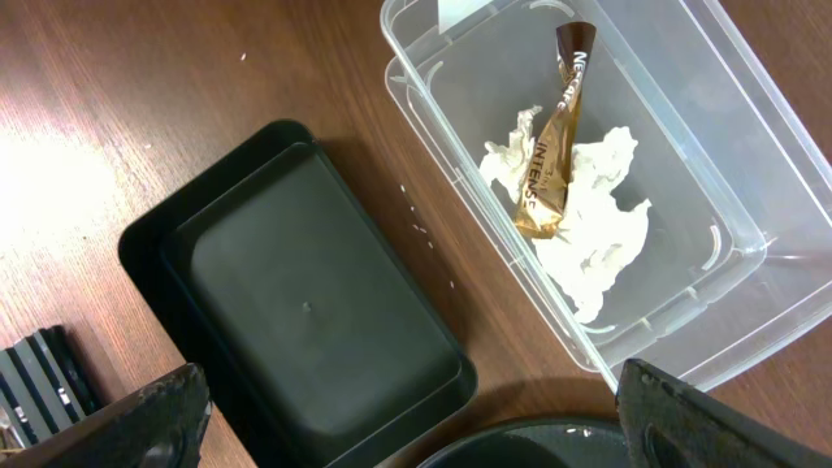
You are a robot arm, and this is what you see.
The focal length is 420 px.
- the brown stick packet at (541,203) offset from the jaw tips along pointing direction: 9.4 in
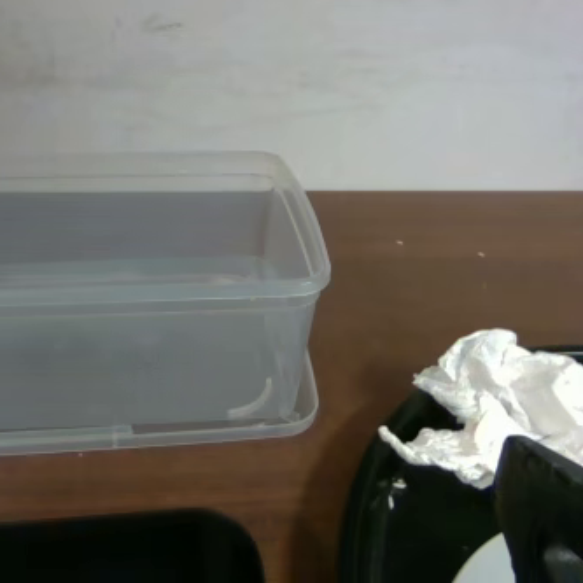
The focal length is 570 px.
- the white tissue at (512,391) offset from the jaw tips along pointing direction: 6.6 in
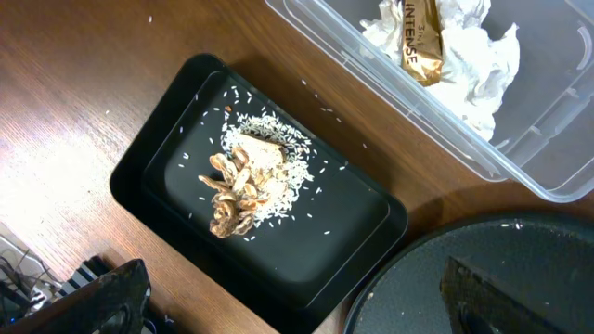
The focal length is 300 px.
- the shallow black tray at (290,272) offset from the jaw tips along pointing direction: 7.4 in
